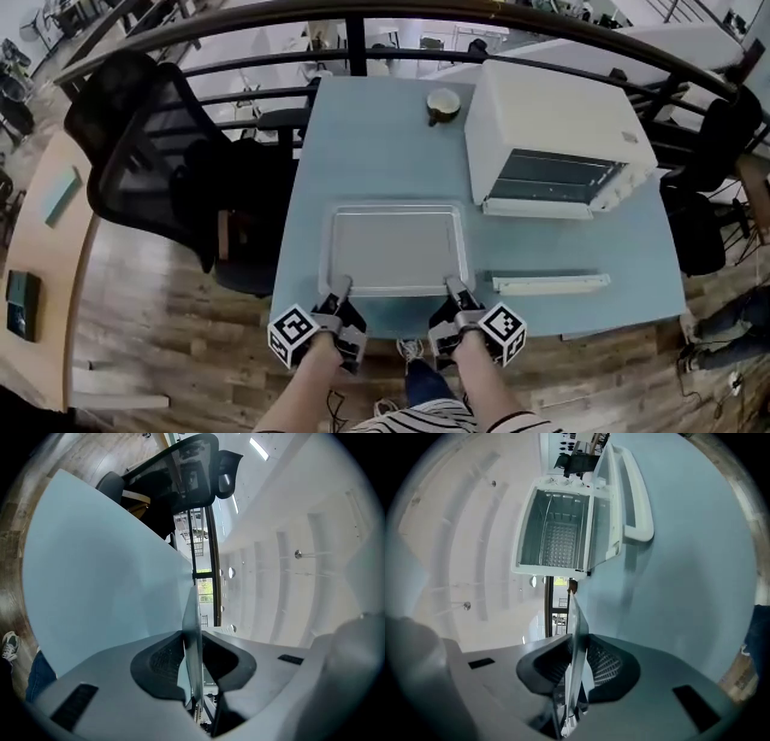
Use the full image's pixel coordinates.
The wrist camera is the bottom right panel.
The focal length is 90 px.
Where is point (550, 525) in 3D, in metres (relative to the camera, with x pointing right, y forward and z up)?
(-0.175, 0.472, 0.398)

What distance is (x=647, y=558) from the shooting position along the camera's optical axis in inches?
3.76

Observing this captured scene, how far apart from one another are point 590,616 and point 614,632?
0.147 metres

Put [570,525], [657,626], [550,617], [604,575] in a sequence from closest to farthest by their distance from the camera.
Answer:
1. [657,626]
2. [604,575]
3. [570,525]
4. [550,617]

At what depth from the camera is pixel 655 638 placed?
0.246ft

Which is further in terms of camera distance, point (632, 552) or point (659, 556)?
point (632, 552)

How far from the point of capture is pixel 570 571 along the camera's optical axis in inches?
11.58

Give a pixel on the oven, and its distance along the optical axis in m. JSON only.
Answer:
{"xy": [560, 524], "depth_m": 0.483}

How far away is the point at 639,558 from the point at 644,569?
0.019m

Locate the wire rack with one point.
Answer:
(560,544)

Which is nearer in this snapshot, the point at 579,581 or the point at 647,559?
the point at 647,559

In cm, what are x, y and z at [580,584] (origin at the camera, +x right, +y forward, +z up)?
(0.4, 51.1, 2.8)

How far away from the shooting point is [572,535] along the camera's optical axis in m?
0.508

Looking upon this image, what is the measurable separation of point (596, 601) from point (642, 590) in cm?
16.4

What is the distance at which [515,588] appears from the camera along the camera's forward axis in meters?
3.914

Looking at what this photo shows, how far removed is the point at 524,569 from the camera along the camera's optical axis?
0.263 meters

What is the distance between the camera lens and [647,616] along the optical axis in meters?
0.094

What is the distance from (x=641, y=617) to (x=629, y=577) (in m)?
0.062

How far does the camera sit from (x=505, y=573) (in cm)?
327.3
